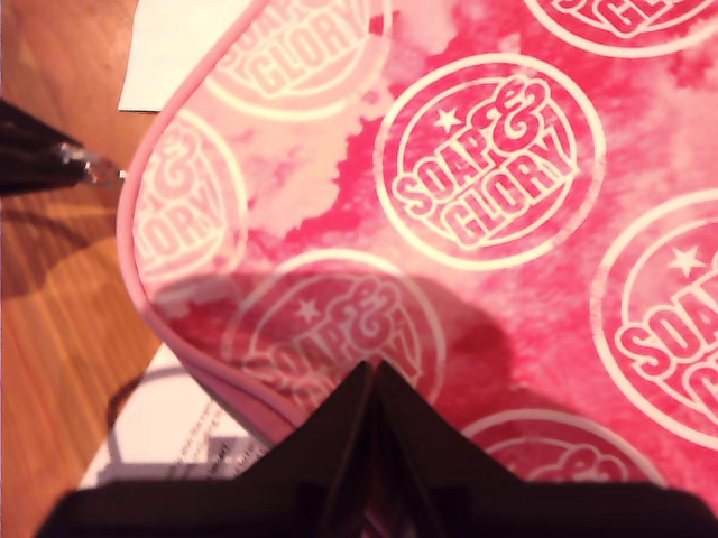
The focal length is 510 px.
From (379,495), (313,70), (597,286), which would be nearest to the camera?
(379,495)

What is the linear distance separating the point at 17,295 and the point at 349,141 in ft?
0.449

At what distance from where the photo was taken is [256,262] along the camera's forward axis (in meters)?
0.148

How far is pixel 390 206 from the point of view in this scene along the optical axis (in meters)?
0.149

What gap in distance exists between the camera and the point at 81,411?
17.9 centimetres

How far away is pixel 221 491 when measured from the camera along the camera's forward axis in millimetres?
56

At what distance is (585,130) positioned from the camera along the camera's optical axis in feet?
0.473

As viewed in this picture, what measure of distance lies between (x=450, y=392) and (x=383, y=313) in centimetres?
2.8

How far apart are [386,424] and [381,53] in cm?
11.3

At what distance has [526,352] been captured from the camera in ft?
0.443

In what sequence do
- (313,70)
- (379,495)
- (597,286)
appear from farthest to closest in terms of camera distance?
(313,70)
(597,286)
(379,495)

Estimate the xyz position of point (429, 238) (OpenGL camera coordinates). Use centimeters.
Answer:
(1.8, 1.0, -14.5)

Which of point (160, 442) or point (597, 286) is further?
point (160, 442)

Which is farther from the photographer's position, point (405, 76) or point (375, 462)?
point (405, 76)

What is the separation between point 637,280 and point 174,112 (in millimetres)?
143

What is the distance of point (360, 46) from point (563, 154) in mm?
70

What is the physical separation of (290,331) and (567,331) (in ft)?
0.246

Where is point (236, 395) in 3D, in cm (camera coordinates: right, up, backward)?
(-3.3, -3.1, -13.0)

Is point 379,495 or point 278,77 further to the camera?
point 278,77

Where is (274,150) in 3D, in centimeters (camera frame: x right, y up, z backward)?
(-2.8, 3.7, -15.5)

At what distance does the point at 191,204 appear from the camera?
15.3 cm

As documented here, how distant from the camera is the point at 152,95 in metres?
0.206

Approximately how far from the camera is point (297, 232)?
0.149 metres
